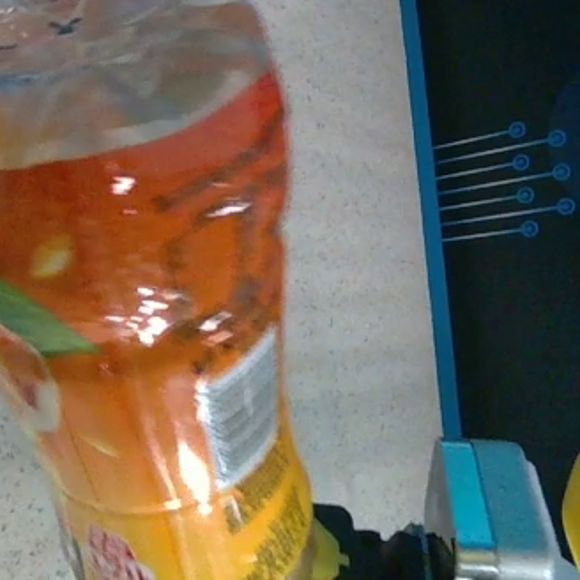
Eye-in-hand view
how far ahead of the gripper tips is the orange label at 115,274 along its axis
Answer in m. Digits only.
0.028
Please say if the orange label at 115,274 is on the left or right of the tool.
left
